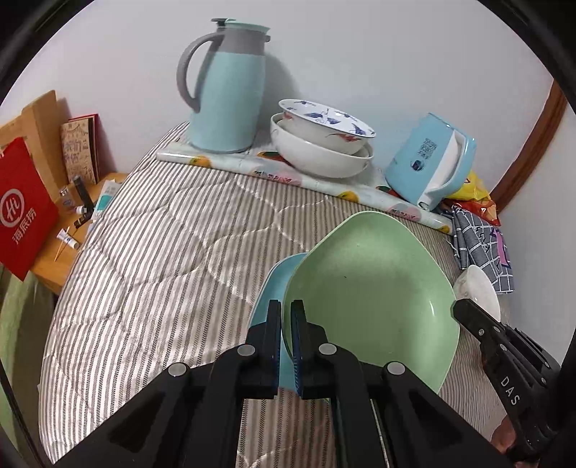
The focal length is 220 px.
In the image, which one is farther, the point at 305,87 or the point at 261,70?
the point at 305,87

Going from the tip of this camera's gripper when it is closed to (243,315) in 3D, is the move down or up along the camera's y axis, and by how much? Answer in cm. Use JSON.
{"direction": "down", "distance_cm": 3.1}

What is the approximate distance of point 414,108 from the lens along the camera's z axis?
36.9 centimetres

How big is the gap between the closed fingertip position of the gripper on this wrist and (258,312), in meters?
0.07

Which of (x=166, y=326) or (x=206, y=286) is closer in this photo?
(x=166, y=326)

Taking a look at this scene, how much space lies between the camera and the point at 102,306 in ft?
0.56

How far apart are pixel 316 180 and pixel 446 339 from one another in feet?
0.95

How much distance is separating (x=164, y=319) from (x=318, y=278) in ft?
0.51

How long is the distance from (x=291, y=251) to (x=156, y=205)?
19.5 cm

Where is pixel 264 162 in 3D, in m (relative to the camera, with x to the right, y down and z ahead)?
(-0.032, -0.142, 0.340)

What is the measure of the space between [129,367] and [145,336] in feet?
0.12

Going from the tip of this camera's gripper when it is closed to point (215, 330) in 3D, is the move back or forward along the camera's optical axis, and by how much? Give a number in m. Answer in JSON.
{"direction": "forward", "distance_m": 0.068}

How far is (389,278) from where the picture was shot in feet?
0.54

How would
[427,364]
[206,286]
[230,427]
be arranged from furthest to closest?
1. [206,286]
2. [427,364]
3. [230,427]

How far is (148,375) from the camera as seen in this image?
15.1 cm

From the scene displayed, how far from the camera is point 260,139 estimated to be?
0.41 m

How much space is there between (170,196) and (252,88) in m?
0.21

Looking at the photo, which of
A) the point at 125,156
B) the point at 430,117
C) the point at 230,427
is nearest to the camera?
the point at 230,427

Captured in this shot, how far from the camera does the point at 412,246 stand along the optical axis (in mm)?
165

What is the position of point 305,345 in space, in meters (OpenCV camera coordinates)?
(0.008, 0.038, 0.082)

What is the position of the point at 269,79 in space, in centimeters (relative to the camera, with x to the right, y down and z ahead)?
(-3.0, -35.0, 35.5)

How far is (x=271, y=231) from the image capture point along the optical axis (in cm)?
28.4

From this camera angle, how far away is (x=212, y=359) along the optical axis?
0.587ft

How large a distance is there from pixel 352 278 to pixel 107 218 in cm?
30.8

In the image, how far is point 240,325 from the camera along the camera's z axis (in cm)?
20.7

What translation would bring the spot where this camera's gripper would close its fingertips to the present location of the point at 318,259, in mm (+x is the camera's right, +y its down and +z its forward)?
(23, -29, 16)

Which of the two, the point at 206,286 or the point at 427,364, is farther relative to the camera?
the point at 206,286
